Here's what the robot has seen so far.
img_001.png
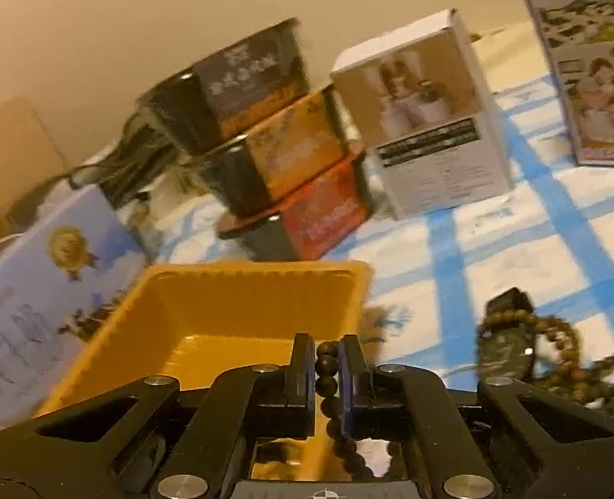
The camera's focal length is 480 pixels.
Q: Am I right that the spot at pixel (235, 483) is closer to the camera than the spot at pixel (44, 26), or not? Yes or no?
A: yes
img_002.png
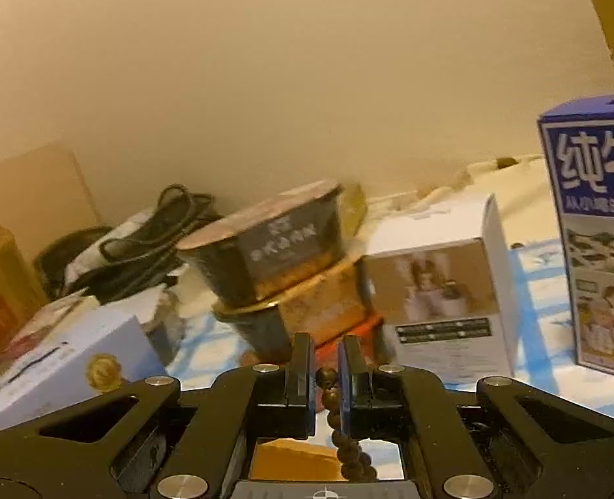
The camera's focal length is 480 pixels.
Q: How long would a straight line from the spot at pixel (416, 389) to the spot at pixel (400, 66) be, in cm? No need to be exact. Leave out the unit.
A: 122
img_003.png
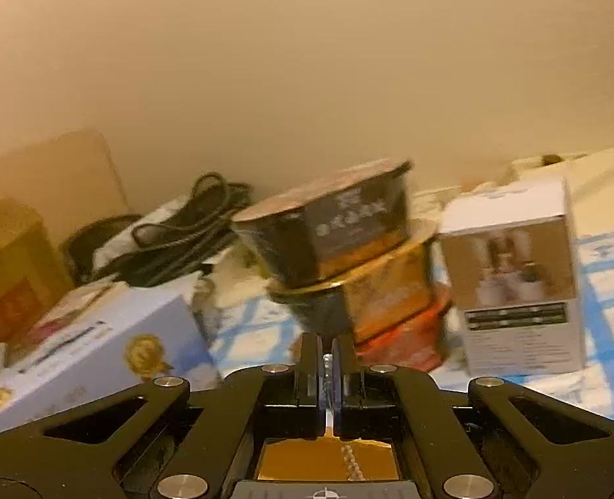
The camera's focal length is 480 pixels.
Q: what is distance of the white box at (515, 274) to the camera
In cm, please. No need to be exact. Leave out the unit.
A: 45
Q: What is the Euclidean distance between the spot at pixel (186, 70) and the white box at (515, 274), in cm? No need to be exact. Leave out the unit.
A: 119
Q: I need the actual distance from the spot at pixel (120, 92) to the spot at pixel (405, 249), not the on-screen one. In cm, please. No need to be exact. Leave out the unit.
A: 126
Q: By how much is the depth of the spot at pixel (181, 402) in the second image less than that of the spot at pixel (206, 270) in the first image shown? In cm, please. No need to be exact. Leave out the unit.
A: 33
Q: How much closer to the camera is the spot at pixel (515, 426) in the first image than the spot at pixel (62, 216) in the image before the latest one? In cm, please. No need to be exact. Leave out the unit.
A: 139
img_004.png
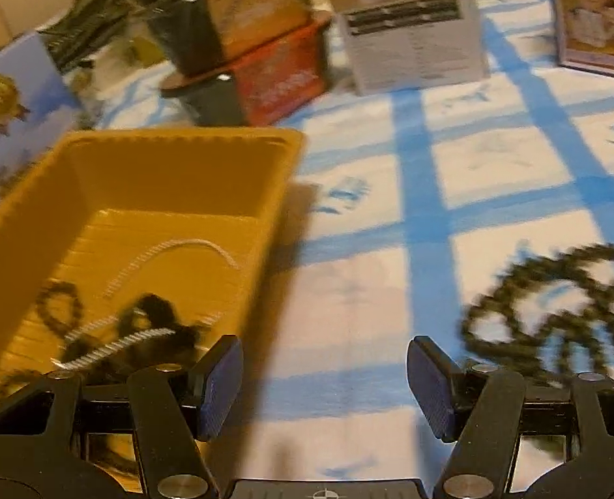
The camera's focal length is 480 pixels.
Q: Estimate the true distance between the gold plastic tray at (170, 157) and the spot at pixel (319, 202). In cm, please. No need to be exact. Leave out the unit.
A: 12
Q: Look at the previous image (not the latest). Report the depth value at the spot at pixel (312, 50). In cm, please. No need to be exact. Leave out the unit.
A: 122
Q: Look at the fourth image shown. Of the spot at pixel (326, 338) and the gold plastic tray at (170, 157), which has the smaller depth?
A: spot at pixel (326, 338)
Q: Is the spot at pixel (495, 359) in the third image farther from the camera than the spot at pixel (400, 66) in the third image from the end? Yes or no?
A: no
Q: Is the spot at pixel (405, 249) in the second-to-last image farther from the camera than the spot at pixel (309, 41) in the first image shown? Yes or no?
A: no
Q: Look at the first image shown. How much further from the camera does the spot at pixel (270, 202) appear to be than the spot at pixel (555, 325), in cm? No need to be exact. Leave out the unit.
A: 24
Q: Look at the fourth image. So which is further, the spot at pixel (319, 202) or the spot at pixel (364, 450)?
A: spot at pixel (319, 202)
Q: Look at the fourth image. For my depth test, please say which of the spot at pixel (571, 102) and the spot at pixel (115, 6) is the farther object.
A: spot at pixel (115, 6)
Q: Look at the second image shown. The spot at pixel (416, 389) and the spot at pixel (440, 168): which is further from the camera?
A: spot at pixel (440, 168)
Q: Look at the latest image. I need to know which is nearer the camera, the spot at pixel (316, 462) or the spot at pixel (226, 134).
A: spot at pixel (316, 462)
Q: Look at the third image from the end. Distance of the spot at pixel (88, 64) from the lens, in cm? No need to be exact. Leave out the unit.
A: 138
